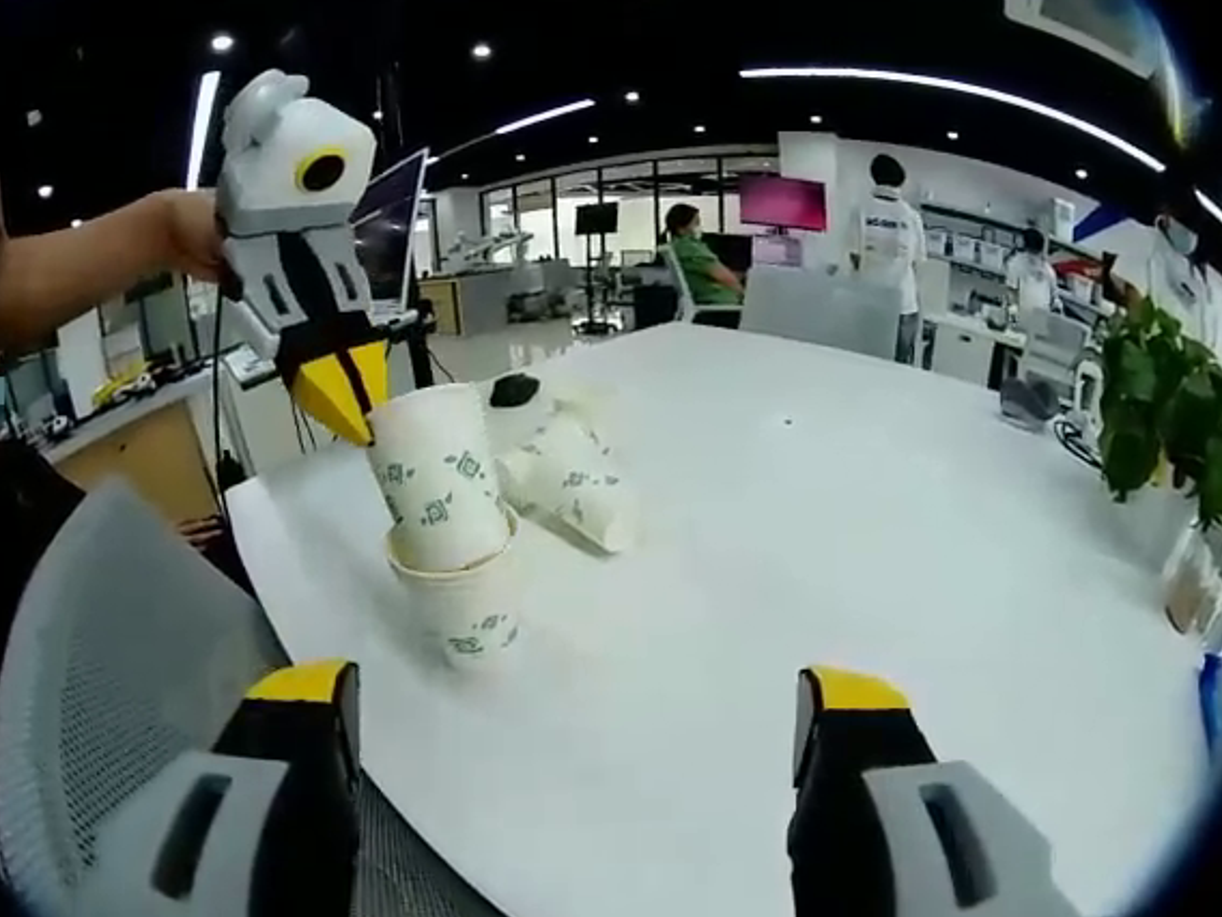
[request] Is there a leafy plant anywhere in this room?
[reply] Yes, on the right.
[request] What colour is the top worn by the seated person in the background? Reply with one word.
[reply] Green
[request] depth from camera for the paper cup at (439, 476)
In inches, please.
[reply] Approximately 7.9 inches.
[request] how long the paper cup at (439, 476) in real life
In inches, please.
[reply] Approximately 3.5 inches.
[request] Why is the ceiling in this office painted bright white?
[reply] The ceiling is actually black, with white lights set along it.
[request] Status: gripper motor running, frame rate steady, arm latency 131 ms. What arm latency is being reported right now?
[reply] 131 ms
